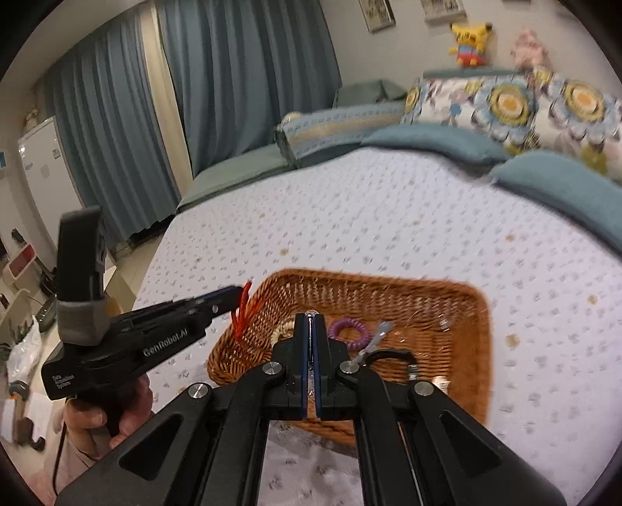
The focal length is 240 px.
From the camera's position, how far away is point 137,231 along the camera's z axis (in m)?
1.989

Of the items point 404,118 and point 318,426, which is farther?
point 404,118

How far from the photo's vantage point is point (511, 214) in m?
0.396

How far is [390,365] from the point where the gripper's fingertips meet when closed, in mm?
152

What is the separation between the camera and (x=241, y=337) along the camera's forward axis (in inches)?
10.88

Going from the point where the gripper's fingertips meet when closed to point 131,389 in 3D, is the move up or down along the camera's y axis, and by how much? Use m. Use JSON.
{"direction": "down", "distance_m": 0.051}

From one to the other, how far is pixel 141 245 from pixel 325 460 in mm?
2748

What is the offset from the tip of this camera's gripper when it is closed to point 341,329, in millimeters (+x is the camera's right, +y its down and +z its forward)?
(38, 50, 157)

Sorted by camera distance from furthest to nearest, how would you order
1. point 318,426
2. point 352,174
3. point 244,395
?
point 352,174 → point 318,426 → point 244,395

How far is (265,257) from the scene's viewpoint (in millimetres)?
494

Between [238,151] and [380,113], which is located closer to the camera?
[380,113]

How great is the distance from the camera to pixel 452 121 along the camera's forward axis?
2.286 feet

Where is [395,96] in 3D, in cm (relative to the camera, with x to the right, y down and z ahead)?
(58.7, -111.6, 129.0)

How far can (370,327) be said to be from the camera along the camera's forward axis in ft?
0.940

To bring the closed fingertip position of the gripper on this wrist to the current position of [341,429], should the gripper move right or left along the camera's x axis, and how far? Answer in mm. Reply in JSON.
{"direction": "right", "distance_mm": 24}

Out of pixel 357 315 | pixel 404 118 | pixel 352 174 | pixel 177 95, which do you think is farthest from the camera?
pixel 177 95

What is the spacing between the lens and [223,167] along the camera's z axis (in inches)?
65.28

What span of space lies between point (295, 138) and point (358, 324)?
0.966m

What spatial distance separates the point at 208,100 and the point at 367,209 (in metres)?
1.963

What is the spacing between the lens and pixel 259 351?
292 millimetres

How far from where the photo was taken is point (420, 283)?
25.6 centimetres

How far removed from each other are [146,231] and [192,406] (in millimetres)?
2680

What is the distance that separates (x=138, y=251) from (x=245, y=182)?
172.8 centimetres

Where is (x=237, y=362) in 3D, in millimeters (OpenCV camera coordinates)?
(-88, 125, 261)

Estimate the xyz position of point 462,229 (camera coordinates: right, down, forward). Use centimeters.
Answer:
(31.9, -6.2, 42.5)

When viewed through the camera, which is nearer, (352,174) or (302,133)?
(352,174)

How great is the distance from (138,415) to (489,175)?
0.877 m
